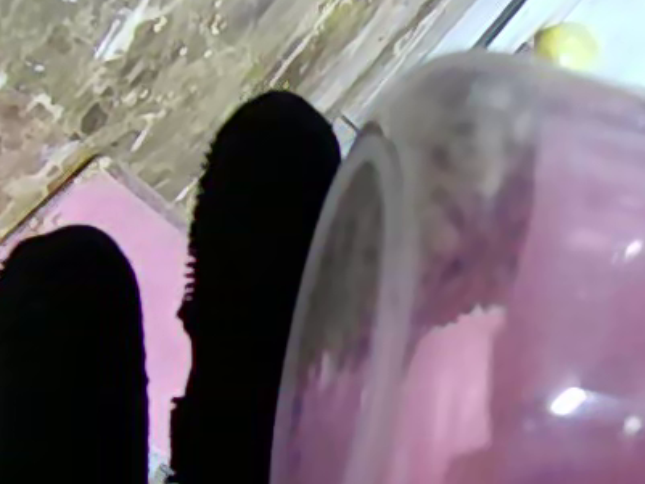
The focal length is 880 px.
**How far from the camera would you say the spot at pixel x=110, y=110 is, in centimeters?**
25.3cm

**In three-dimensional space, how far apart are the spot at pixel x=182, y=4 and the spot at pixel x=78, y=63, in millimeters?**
37mm

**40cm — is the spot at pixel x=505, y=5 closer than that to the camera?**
no

